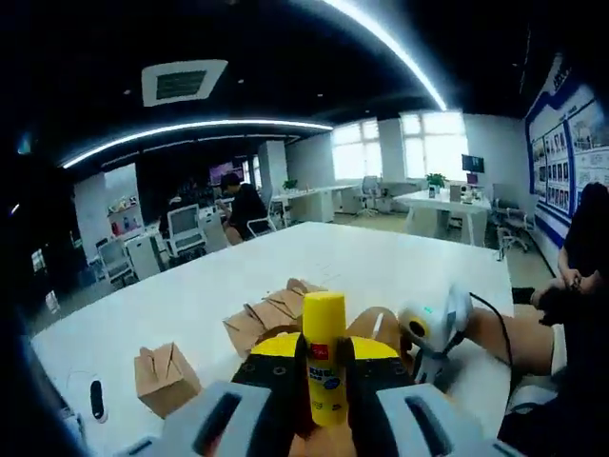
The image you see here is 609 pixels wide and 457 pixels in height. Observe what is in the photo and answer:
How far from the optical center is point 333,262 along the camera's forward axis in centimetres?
69.5

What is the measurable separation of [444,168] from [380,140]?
1690 millimetres

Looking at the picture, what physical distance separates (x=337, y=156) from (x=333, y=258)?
509.7cm

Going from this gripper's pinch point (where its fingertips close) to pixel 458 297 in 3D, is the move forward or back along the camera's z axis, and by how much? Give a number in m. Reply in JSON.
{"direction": "forward", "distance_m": 0.055}

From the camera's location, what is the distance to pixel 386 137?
13.483 ft

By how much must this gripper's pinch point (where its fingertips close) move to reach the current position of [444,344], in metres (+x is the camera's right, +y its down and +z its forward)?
(0.146, 0.063, 0.051)

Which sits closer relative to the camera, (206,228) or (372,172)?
(206,228)

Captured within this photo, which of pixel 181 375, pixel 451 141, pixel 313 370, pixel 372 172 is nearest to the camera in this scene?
pixel 313 370

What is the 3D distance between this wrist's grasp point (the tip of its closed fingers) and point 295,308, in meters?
0.216

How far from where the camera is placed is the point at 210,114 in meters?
2.624

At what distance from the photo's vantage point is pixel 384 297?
46.5 centimetres

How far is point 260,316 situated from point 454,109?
4902mm

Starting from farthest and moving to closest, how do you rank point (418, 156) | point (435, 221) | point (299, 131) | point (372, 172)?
point (299, 131) > point (372, 172) > point (418, 156) > point (435, 221)

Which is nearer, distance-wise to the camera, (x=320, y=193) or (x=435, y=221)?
(x=435, y=221)

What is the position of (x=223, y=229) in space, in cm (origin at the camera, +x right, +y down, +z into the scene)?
(-146.1, -22.4, 281.0)

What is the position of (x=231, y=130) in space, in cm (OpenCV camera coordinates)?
(-215.4, -280.1, 403.5)

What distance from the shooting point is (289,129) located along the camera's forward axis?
5007 mm

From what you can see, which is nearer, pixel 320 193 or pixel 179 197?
pixel 179 197

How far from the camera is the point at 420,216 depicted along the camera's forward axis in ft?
8.509

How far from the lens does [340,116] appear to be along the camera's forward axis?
14.239 ft

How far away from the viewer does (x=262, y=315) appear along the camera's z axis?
31.7 centimetres

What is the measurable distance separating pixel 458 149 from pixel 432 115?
0.947 metres

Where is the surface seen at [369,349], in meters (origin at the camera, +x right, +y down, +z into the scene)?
(0.025, 0.052, 0.087)

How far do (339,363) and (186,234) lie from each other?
101.01 inches

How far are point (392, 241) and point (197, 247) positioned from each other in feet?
7.656

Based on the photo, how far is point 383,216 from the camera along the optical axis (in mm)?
4424

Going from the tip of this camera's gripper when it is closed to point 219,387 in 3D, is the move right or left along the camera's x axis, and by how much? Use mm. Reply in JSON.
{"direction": "left", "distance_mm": 32}
